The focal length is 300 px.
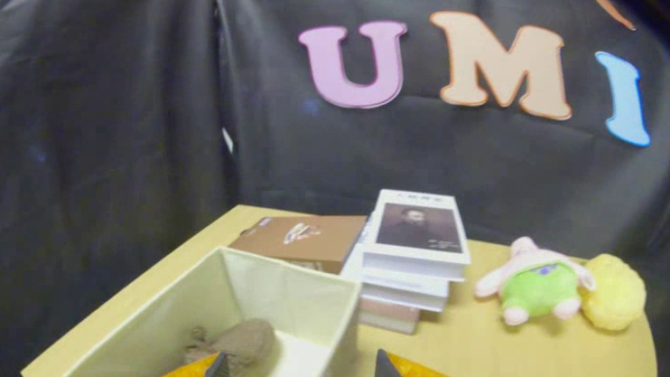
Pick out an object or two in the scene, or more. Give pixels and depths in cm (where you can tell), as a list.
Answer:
- table (533, 370): 28.7 cm
- brown flat package (302, 239): 56.5 cm
- yellow fluffy ball (614, 292)
- brown-grey shoe (244, 343): 30.6 cm
- green-and-pink plush toy (537, 284): 36.8 cm

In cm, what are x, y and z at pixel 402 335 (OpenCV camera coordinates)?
(10.9, 25.0, 39.0)

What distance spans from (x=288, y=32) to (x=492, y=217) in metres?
0.889

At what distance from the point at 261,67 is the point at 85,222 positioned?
75.3cm

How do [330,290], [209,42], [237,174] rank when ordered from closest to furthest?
1. [330,290]
2. [209,42]
3. [237,174]

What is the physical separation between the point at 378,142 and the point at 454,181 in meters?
0.252

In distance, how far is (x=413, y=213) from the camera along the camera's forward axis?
564 mm

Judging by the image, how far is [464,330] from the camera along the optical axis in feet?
1.276

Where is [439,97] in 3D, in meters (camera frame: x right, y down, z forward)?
(0.282, -0.294, 0.739)

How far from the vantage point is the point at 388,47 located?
0.734 metres

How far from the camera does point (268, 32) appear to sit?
2.762ft

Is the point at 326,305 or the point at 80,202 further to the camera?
the point at 80,202

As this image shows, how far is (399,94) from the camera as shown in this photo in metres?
0.783

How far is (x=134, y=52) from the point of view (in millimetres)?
600

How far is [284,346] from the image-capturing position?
0.362m

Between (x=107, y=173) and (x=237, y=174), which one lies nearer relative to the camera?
(x=107, y=173)

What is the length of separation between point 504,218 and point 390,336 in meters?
0.587

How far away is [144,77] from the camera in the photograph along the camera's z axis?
64.7 cm
